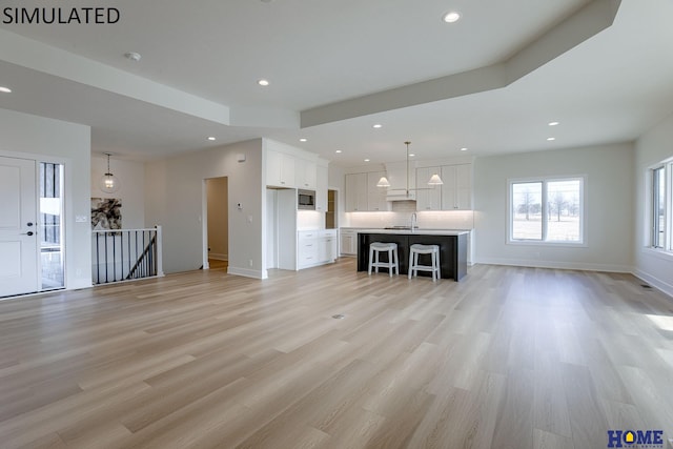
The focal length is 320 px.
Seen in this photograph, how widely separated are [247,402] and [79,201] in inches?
208

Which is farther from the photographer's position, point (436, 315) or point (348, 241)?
point (348, 241)

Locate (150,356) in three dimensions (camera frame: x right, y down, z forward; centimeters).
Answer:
(-158, 113, 272)

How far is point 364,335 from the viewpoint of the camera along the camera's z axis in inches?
126

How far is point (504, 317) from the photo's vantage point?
380 centimetres

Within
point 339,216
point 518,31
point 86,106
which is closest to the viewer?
point 518,31

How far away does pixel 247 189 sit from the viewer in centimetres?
665

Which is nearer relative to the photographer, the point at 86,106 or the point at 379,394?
the point at 379,394

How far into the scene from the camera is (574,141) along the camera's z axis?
21.9 feet

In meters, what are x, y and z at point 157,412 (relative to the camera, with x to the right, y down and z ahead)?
(-1.09, 1.14, 1.94)

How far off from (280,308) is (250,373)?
1.78 m

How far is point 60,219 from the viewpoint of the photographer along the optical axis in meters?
5.22

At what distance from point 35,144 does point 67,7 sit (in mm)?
3122

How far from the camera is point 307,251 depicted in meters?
7.73

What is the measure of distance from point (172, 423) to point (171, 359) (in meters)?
0.96

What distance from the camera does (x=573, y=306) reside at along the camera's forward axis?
4.24 m

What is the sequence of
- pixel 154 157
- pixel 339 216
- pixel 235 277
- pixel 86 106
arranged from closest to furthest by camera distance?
pixel 86 106 < pixel 235 277 < pixel 154 157 < pixel 339 216

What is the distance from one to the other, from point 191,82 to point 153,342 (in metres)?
3.40

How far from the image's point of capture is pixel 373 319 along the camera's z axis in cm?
374

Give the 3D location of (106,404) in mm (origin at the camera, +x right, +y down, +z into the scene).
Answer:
(-1458, 1141, 2021)

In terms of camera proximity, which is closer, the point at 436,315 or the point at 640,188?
the point at 436,315

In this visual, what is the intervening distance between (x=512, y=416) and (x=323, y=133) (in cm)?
513

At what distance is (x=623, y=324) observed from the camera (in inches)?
139
